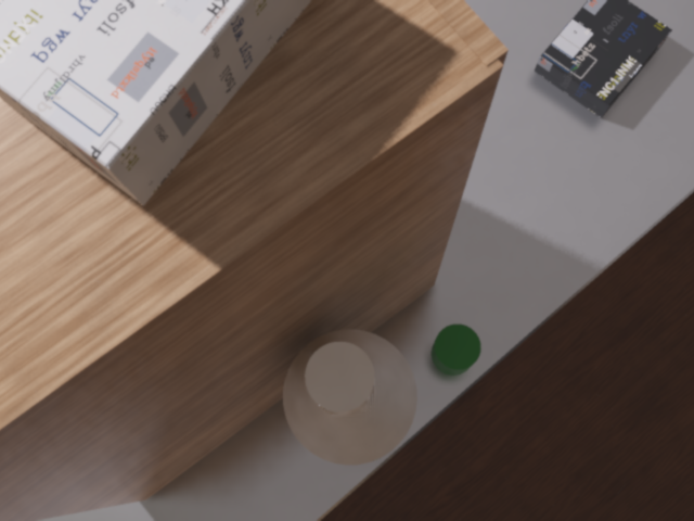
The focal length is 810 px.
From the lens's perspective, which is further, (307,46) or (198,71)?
(307,46)

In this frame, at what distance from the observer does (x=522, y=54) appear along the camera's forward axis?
70.6 cm

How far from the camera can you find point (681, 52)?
0.70 meters

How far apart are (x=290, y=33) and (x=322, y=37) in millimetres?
12

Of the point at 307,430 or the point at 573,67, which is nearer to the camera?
the point at 307,430

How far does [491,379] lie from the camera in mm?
1326

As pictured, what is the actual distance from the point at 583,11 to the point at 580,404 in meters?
0.78

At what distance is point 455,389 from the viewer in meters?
0.64

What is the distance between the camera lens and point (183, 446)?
1.754ft

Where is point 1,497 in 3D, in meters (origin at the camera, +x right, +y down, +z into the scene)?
(-0.147, 0.101, 0.342)

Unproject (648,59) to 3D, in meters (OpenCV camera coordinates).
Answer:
(0.249, -0.166, 0.679)

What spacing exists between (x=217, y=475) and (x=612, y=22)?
48.8 centimetres

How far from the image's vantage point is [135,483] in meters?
0.53

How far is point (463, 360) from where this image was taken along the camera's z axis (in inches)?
23.79

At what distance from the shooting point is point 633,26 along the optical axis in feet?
2.23

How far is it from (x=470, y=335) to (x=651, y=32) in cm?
29.8

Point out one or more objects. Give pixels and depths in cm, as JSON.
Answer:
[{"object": "bottle", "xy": [347, 391], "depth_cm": 34.6}, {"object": "box", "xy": [602, 52], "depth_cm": 67.4}, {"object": "cylinder", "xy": [455, 350], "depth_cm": 60.6}]

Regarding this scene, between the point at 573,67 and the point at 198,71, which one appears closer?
the point at 198,71
